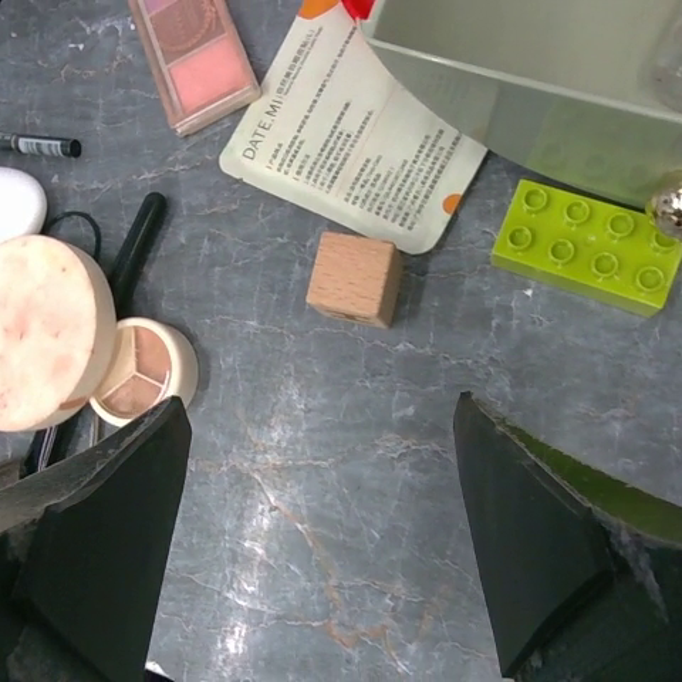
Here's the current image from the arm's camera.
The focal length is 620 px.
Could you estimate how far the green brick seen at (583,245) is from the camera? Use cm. 22.7 centimeters
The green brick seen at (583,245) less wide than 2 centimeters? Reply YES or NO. NO
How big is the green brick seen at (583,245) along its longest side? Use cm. 6.3 centimeters
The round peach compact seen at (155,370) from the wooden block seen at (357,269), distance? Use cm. 10.1 centimeters
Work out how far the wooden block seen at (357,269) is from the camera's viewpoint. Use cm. 23.7 centimeters
